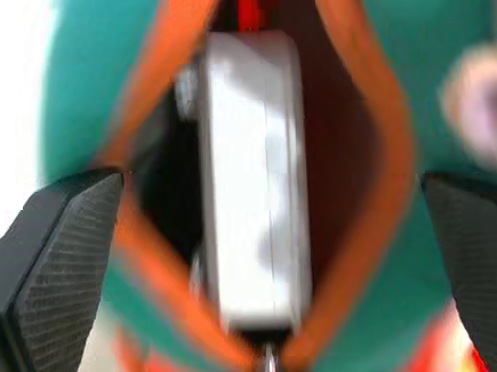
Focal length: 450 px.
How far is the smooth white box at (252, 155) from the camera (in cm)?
11.3
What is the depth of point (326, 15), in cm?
9.3
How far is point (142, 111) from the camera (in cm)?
9.9
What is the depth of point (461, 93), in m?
0.080
